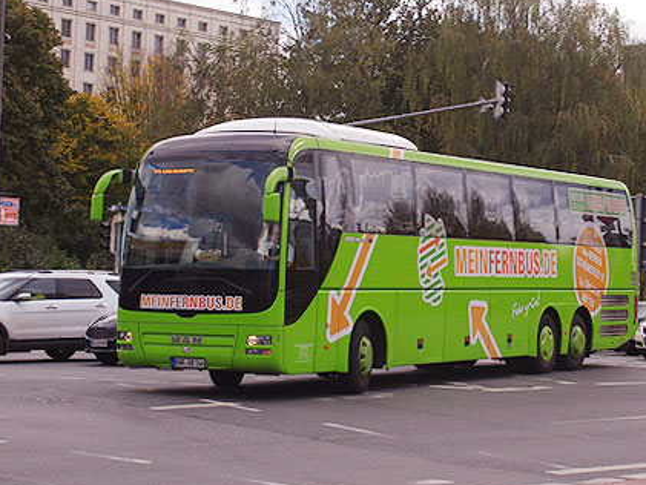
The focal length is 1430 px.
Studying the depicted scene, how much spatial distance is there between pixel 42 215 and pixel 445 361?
42.3m

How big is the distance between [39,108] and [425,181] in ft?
137

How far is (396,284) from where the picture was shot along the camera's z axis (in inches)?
823

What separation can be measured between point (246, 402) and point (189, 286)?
1.69 m

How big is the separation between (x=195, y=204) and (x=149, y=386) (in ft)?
11.1

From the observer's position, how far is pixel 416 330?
21457mm

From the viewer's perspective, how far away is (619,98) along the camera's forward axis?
157 ft

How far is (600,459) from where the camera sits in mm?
13129

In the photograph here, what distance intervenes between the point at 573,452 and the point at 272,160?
659 centimetres

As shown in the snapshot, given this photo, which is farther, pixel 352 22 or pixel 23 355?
pixel 352 22

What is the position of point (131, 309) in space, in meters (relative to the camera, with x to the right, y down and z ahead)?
(-2.56, 0.89, 19.20)

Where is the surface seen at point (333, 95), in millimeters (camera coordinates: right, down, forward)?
(376, -5135, 50009)

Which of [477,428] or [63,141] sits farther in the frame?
[63,141]

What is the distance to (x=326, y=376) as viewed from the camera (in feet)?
75.5

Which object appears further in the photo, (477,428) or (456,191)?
(456,191)

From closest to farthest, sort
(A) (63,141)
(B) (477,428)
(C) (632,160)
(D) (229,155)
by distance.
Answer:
1. (B) (477,428)
2. (D) (229,155)
3. (C) (632,160)
4. (A) (63,141)

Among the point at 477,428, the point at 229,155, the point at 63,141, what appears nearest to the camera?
the point at 477,428

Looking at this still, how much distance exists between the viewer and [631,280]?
28731 millimetres

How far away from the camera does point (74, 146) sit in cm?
7279

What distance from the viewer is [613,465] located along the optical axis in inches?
498

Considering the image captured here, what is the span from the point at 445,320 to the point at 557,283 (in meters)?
4.37

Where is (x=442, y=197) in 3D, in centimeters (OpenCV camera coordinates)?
(188, -71, 2239)

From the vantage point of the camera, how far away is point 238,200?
18645 mm
